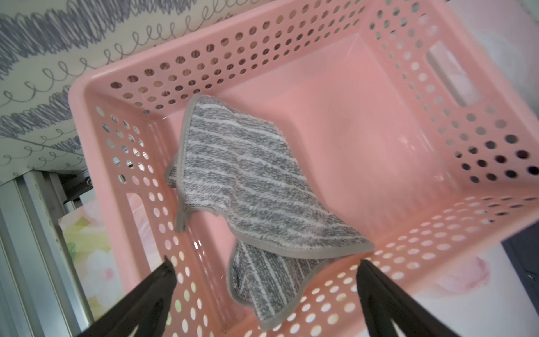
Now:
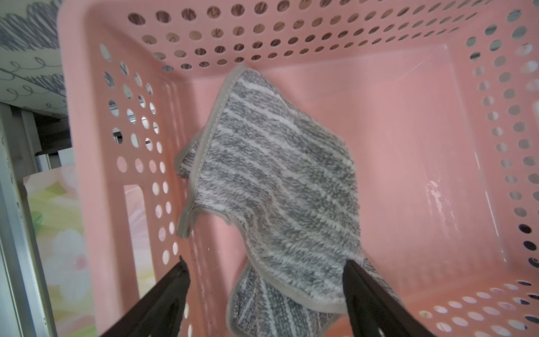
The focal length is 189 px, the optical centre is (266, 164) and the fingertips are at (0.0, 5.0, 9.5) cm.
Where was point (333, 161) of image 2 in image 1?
[267, 139]
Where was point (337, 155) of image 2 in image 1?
[268, 134]
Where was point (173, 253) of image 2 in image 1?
[174, 243]
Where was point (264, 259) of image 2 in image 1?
[238, 226]
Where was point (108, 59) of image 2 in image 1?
[103, 115]
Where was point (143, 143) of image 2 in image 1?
[136, 165]
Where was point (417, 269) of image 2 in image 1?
[382, 212]
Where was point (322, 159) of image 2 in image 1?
[260, 139]
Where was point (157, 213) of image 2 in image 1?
[156, 213]
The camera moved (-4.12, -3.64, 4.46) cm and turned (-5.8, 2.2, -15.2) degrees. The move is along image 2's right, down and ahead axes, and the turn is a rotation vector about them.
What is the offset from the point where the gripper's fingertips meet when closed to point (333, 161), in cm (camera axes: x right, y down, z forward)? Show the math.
Match in image 1: (267, 139)
Lens distortion: small
Corrected for the turn = (267, 139) rotated by (5.8, -2.2, 15.2) degrees = (269, 120)
Shift in x = 269 − 333 = -64 px
Pixels from centre = 269 − 266 = 3 px
Depth = (focal length × move right − pixels from centre × move ahead) ÷ shift = (189 × (-4.12) − 3 × 4.46) ÷ (-64) = (-778.68 − 13.38) ÷ (-64) = -792.06 ÷ (-64) = 12.4 cm
Right of the camera = (x − centre x) × depth ÷ focal length = (333 − 266) × 12.4 ÷ 189 = 4.4 cm
Down from the camera = (y − centre y) × depth ÷ focal length = (161 − 164) × 12.4 ÷ 189 = -0.2 cm
Offset = (right, down, depth) − fingertips = (4.4, -0.2, 12.4) − (0.0, 5.0, 9.5) = (4.4, -5.2, 2.9) cm
Between the fingers? no
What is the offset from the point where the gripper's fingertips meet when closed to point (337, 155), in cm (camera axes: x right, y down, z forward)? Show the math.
Match in image 1: (268, 134)
Lens distortion: small
Corrected for the turn = (268, 134) rotated by (5.8, -2.2, 15.2) degrees = (271, 115)
Shift in x = 271 − 337 = -66 px
Pixels from centre = 271 − 266 = 5 px
Depth = (focal length × move right − pixels from centre × move ahead) ÷ shift = (189 × (-4.12) − 5 × 4.46) ÷ (-66) = (-778.68 − 22.3) ÷ (-66) = -800.98 ÷ (-66) = 12.1 cm
Right of the camera = (x − centre x) × depth ÷ focal length = (337 − 266) × 12.1 ÷ 189 = 4.5 cm
Down from the camera = (y − centre y) × depth ÷ focal length = (155 − 164) × 12.1 ÷ 189 = -0.6 cm
Offset = (right, down, depth) − fingertips = (4.5, -0.6, 12.1) − (0.0, 5.0, 9.5) = (4.5, -5.6, 2.6) cm
Between the fingers? no
